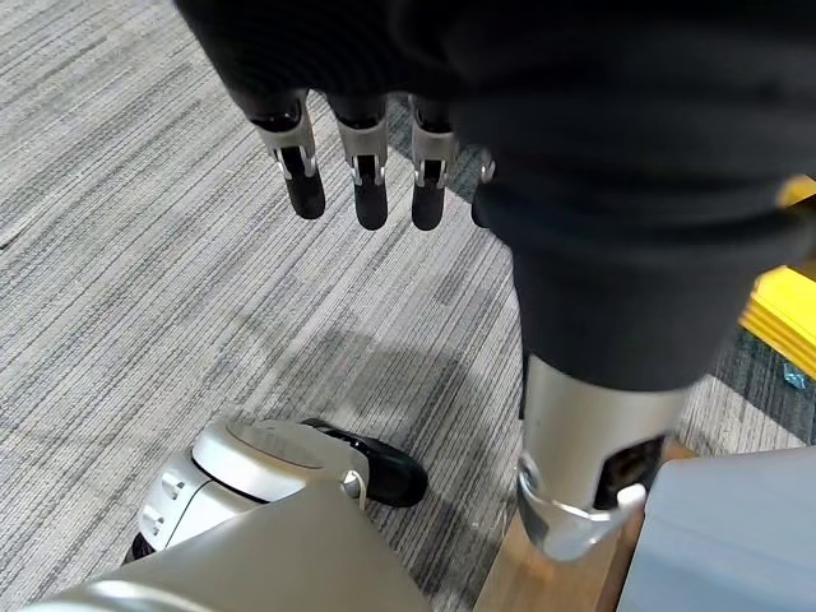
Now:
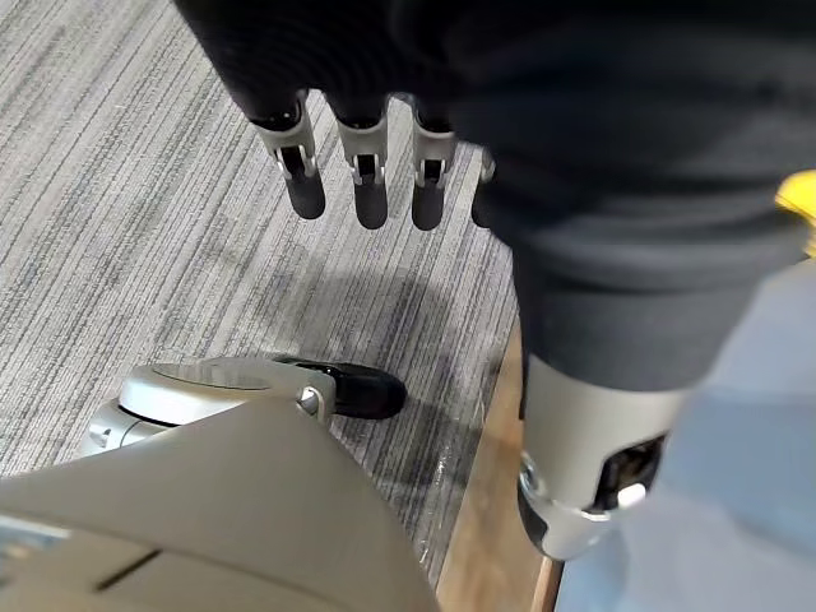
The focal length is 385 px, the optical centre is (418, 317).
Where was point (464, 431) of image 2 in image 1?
[482, 541]
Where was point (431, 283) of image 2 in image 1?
[471, 374]
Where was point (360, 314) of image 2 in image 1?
[396, 390]
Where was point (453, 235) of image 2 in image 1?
[499, 331]
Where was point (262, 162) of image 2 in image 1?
[337, 236]
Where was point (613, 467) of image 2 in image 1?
on the gripper
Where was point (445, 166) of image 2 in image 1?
on the gripper
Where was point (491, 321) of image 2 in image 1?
hidden
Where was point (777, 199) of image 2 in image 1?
on the gripper
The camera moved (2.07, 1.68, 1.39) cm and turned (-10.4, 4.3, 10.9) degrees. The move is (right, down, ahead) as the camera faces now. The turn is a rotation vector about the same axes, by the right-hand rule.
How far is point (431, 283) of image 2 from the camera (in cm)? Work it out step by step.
Same point in image 1: (471, 374)
Lens distortion: small
With the camera's turn undone = (471, 374) rotated by (10.4, -4.3, -10.9) degrees = (445, 296)
Shift in x = 445 - 431 = 14 px
Pixels from centre = 445 - 418 = 27 px
Depth = (focal length × move right - pixels from centre × move ahead) / shift = (385 × 2.07 - 27 × 1.39) / 14 = (796.95 - 37.53) / 14 = 759.42 / 14 = 54.2 cm
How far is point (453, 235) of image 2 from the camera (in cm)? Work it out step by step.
Same point in image 1: (499, 331)
Lens distortion: small
With the camera's turn undone = (499, 331) rotated by (10.4, -4.3, -10.9) degrees = (465, 248)
Shift in y = 248 - 235 = 13 px
Pixels from centre = 248 - 317 = -69 px
Depth = (focal length × move down - pixels from centre × move ahead) / shift = (385 × 1.68 - (-69) × 1.39) / 13 = (646.8 - (-95.91)) / 13 = 742.71 / 13 = 57.1 cm
